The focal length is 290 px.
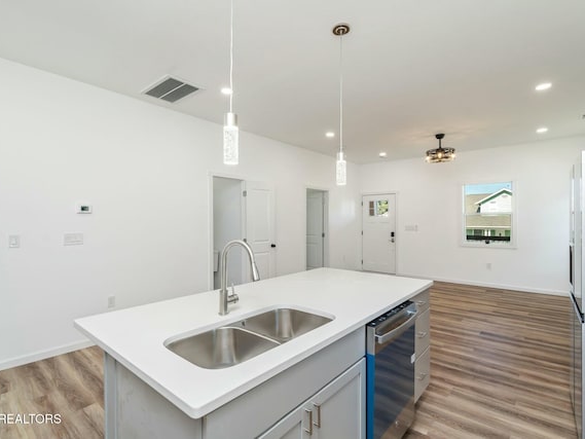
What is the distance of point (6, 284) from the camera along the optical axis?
2664 millimetres

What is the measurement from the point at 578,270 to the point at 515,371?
1.49m

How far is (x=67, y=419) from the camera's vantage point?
6.55ft

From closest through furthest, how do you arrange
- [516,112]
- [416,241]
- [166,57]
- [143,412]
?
[143,412]
[166,57]
[516,112]
[416,241]

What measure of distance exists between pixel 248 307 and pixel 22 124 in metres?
2.87

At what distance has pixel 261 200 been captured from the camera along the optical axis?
490 centimetres

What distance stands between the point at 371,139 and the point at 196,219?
3.24 meters

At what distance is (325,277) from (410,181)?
198 inches

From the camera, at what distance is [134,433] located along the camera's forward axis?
3.73ft

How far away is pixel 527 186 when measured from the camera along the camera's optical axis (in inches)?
208

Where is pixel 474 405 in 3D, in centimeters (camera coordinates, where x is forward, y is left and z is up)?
(214, -135, -138)

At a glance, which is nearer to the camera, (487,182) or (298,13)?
(298,13)

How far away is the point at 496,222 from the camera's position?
18.5 feet

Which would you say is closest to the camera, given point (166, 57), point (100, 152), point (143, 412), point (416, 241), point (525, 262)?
point (143, 412)

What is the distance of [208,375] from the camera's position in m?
0.92

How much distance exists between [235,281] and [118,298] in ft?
5.81

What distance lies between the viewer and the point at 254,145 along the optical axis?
4.84 m

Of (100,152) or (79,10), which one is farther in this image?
(100,152)

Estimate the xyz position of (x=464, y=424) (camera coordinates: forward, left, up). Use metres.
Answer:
(1.95, -1.16, -1.38)

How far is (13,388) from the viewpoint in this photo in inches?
92.9

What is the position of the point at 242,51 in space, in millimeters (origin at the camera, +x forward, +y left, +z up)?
(2484, 425, 1422)

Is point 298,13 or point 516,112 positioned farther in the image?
point 516,112

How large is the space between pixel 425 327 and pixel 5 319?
3589 mm
